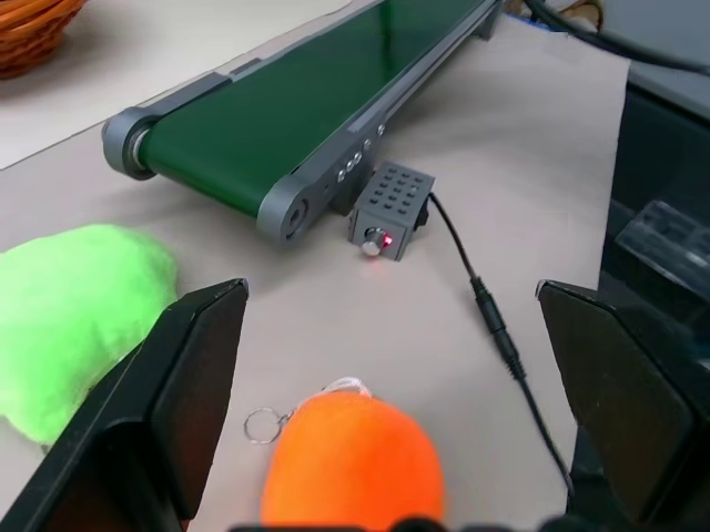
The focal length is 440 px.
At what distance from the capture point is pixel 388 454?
0.162 m

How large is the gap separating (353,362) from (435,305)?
68 mm

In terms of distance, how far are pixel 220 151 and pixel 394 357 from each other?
14.4 cm

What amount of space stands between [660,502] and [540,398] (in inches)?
7.22

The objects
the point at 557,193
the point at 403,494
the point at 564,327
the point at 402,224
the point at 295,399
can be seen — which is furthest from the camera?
the point at 557,193

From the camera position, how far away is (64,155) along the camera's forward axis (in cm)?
30.1

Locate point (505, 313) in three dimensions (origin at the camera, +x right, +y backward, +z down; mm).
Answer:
(94, -274, 28)

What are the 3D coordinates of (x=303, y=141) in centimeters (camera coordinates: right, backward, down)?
(-2.8, -24.5, -7.1)

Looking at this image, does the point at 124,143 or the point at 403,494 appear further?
the point at 124,143

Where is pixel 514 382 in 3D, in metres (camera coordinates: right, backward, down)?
(0.088, -0.240, 0.063)

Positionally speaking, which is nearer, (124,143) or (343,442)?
(343,442)

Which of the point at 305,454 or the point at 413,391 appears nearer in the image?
the point at 305,454

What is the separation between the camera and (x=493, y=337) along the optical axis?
25.0 cm

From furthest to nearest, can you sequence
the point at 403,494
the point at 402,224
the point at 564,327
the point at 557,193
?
1. the point at 557,193
2. the point at 402,224
3. the point at 403,494
4. the point at 564,327

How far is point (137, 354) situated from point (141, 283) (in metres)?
0.141

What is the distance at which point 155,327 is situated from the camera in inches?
2.91

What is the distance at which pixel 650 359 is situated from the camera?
6.7 cm

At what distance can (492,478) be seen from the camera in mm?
202

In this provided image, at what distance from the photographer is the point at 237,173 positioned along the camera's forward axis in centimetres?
21.9

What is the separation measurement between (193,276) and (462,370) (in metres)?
0.160

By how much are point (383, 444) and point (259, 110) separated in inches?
7.84

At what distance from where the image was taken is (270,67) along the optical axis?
30.1 cm

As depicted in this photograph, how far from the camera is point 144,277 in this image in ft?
0.650
